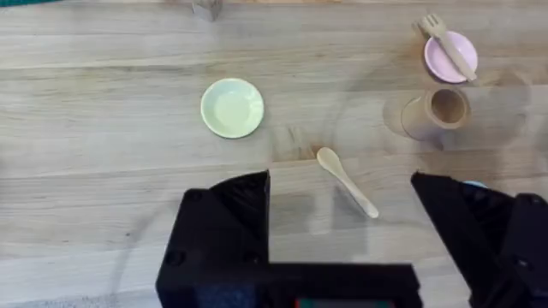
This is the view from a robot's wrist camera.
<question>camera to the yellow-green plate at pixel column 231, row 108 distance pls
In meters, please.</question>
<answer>Close to 0.404 m.</answer>
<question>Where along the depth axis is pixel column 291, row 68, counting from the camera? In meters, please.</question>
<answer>It's roughly 0.428 m from the lens.</answer>
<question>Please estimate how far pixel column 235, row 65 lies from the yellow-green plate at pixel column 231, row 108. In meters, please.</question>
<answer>approx 0.063 m</answer>
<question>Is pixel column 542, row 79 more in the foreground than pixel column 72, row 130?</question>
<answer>Nope</answer>
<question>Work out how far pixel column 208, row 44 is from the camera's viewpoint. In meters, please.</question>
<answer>Depth: 0.422 m.</answer>
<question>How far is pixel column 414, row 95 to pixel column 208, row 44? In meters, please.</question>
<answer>Straight line: 0.296 m.</answer>
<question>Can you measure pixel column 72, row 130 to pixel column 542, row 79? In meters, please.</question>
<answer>The distance is about 0.662 m.</answer>
